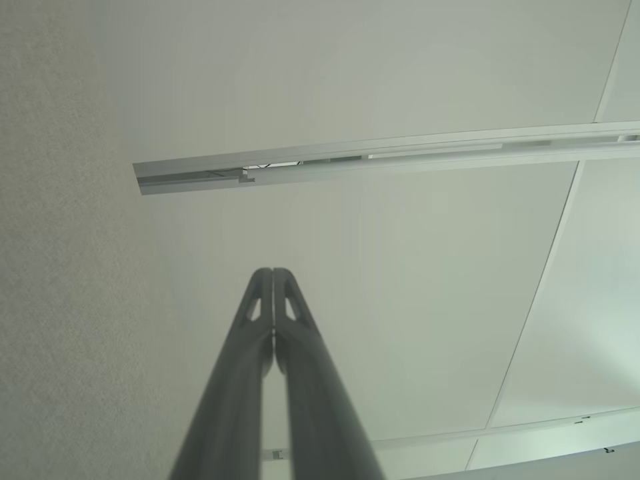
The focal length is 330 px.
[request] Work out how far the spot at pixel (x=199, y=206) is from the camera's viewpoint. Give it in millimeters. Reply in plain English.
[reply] The distance between the lens and the spot at pixel (x=199, y=206) is 701 mm.
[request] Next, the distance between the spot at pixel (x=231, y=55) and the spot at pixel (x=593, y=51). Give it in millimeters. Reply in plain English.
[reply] As the crow flies, the spot at pixel (x=231, y=55) to the spot at pixel (x=593, y=51) is 725 mm.
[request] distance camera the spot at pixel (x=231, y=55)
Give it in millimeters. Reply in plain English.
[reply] The estimated depth of the spot at pixel (x=231, y=55) from the camera is 583 mm.
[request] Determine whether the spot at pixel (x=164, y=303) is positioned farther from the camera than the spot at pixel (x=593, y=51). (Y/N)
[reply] N
